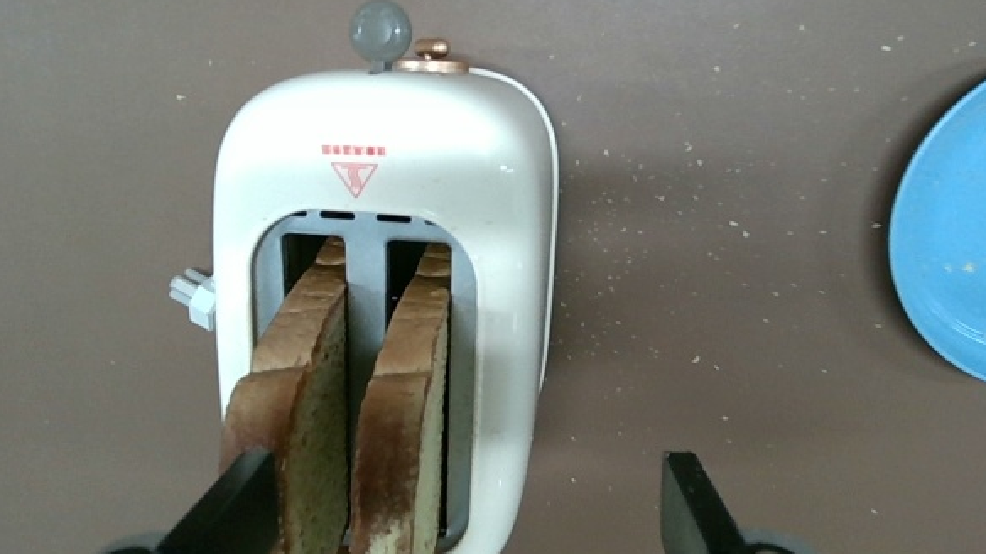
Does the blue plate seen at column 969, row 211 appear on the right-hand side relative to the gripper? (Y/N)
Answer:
Y
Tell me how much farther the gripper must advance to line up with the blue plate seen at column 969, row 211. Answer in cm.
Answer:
21.4 centimetres along the approach axis.
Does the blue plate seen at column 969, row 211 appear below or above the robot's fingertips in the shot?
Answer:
In the shot, the blue plate seen at column 969, row 211 is above the robot's fingertips.
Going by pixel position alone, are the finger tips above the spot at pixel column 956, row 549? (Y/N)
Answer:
Y.
